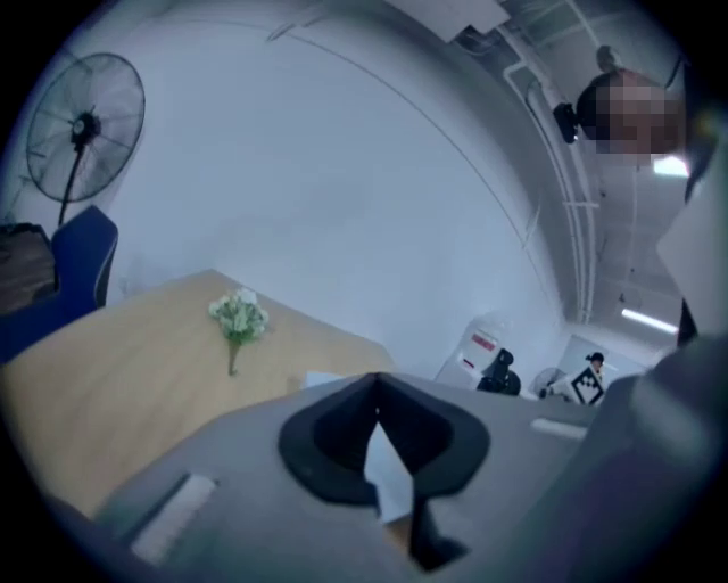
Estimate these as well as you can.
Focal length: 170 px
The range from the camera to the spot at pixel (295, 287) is 0.828 meters.
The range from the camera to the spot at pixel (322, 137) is 0.689 meters.
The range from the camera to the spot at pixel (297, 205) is 0.747 meters.
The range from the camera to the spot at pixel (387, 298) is 1.000 meters.
